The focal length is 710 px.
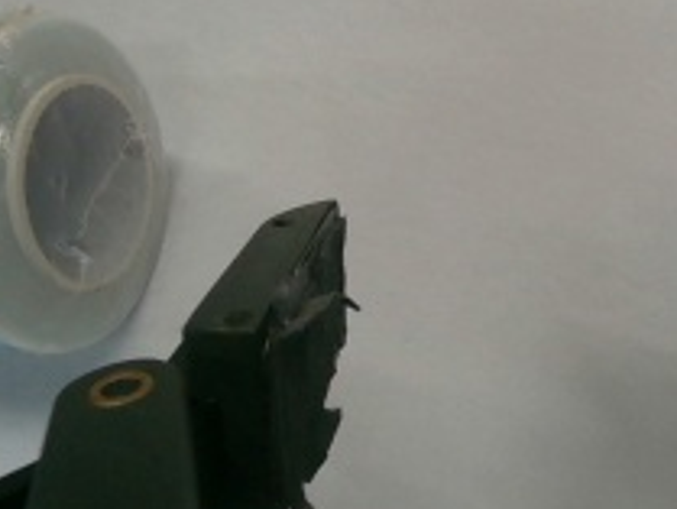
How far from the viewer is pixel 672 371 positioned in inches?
5.06

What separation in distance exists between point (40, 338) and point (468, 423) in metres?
0.078

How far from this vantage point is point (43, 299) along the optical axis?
131 mm

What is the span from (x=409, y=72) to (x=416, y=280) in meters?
0.053

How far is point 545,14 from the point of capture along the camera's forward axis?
0.165m

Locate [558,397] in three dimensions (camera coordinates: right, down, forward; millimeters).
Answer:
(43, 28, 133)

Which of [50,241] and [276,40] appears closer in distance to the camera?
[50,241]

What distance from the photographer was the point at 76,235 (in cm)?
13.7

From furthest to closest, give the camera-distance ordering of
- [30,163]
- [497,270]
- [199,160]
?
[199,160] > [497,270] > [30,163]

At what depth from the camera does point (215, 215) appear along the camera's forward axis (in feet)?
0.552

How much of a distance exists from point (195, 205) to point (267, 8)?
0.057 meters

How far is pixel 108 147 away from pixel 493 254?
0.259 ft

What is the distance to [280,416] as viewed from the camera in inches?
2.98

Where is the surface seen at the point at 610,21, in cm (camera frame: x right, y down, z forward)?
(6.6, -5.7, 16.0)

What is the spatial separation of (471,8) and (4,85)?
0.344 feet

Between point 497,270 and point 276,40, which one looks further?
point 276,40

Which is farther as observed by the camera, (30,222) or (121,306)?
(121,306)

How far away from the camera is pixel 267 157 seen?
17.0 cm

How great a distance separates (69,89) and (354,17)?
76mm

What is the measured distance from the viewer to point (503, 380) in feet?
0.449

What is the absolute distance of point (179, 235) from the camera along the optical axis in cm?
16.9

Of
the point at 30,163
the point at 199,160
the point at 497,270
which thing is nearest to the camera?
the point at 30,163

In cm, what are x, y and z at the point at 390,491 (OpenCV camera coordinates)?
(1.0, 4.4, 13.6)
